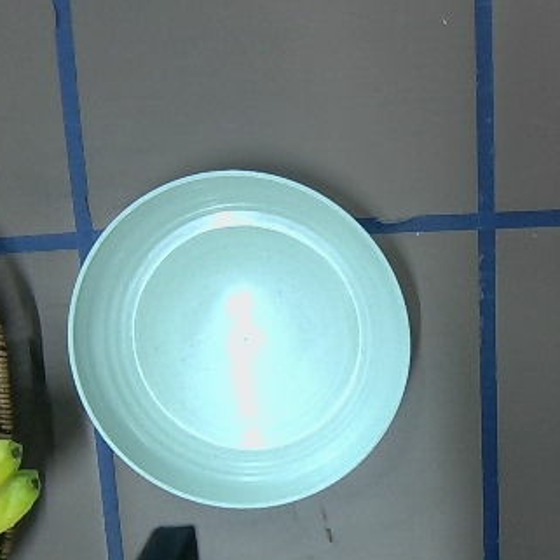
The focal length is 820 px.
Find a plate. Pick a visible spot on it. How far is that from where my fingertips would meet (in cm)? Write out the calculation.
Where the fingertips would meet: at (442, 542), depth: about 15.9 cm
Plate: at (239, 320), depth: about 48.6 cm
Forward = object depth - fingertip depth = 48.6 - 15.9 = 32.7 cm
Right of the fingertips: about -9.7 cm
Down from the fingertips: about -5.3 cm
Straight-line distance = sqrt(forward^2 + right^2 + down^2) = sqrt(32.7^2 + (-9.7)^2 + (-5.3)^2) = 34.5 cm
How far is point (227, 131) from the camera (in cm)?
47.3
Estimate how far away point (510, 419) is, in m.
0.50
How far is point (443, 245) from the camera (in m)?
0.48
